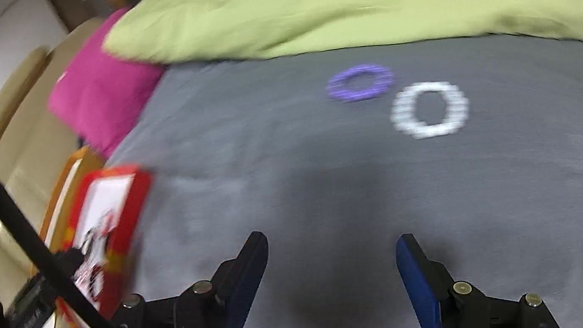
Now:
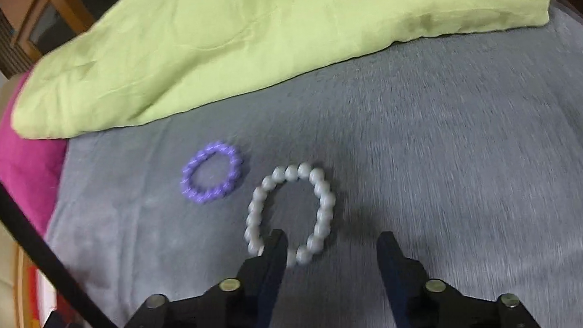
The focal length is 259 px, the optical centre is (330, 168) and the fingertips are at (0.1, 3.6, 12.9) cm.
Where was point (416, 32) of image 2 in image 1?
[501, 28]
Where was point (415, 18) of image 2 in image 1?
[501, 17]
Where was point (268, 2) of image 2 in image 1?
out of view
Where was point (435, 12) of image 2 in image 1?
[514, 16]
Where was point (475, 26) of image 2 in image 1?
[540, 31]
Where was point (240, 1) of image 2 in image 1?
out of view
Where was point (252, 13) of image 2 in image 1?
out of view
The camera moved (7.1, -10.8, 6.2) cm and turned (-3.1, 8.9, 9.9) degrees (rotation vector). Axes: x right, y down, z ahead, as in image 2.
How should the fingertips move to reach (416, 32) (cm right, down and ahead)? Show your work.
Match in image 1: (501, 28)
Lens distortion: too large to triangulate
Estimated depth ≈ 20.3 cm
Right of the camera ≈ 7.9 cm
Down from the camera ≈ -12.4 cm
Offset = (right, down, depth) − fingertips = (7.9, -12.4, 20.3) − (0.1, 3.6, 12.9) = (7.8, -16.0, 7.4) cm
Between the fingers? no
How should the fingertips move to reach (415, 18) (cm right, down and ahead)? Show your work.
Match in image 1: (501, 17)
Lens distortion: too large to triangulate
Estimated depth ≈ 18.6 cm
Right of the camera ≈ 7.4 cm
Down from the camera ≈ -12.9 cm
Offset = (right, down, depth) − fingertips = (7.4, -12.9, 18.6) − (0.1, 3.6, 12.9) = (7.3, -16.5, 5.7) cm
Between the fingers? no
